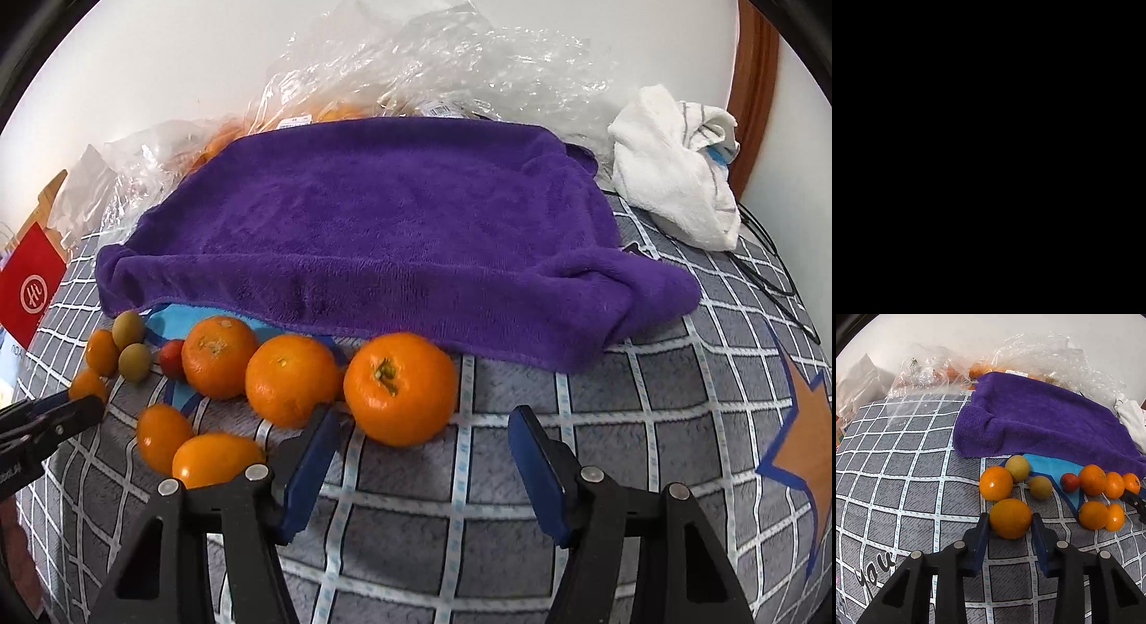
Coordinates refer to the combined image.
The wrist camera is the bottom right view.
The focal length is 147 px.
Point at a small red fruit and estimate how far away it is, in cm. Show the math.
Location: (1069, 482)
Edges: (1069, 472), (1069, 492)
Span in pixels = 492 − 472 = 20 px
Actual span ≈ 2.3 cm
Depth = focal length × actual span ÷ span in pixels = 147 × 2.3 ÷ 20 = 16.9 cm
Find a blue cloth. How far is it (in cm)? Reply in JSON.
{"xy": [1050, 466], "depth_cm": 18.3}
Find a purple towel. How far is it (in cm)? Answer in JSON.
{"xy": [1035, 419], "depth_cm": 23.0}
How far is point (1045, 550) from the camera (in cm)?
7.1
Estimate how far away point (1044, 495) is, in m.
0.144
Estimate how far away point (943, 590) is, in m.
0.042
